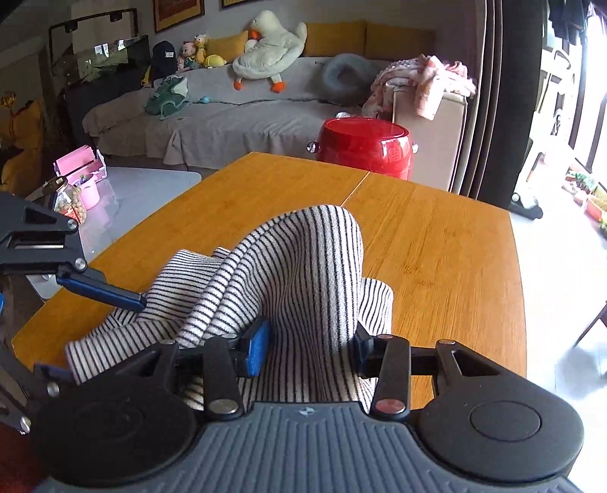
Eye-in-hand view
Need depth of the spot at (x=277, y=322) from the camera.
5.1 in.

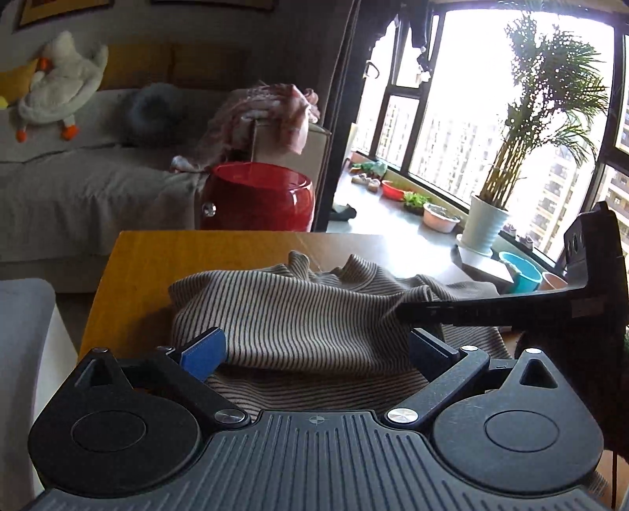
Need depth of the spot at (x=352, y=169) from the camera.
136.2 in.

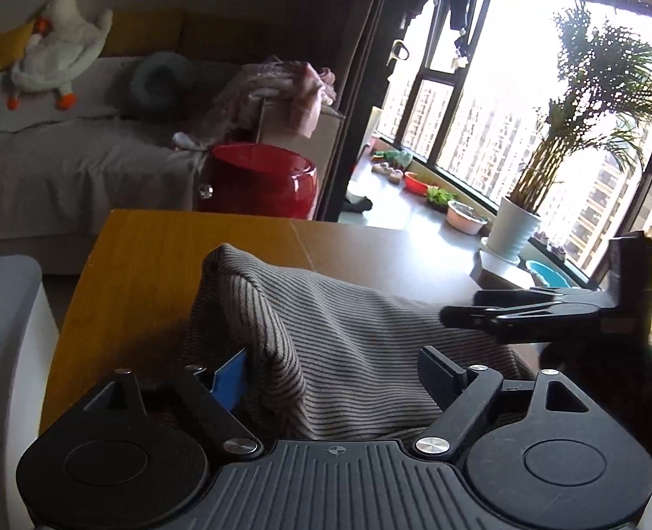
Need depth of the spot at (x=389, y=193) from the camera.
105.1 in.

